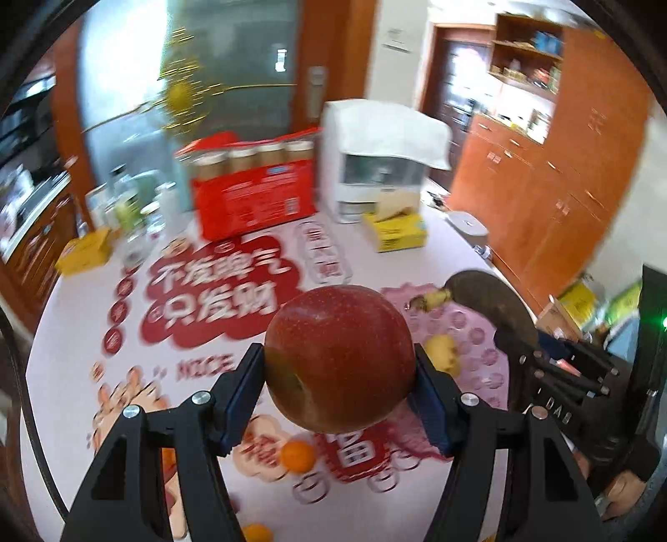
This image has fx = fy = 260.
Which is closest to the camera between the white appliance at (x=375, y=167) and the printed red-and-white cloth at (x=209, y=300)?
printed red-and-white cloth
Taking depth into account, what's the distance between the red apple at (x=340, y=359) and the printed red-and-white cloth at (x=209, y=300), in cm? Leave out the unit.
41
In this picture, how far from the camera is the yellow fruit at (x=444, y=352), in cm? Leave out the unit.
33
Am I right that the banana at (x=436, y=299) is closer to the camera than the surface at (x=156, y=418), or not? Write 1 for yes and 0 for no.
0
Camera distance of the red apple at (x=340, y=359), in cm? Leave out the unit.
9
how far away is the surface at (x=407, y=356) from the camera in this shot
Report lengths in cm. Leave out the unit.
10
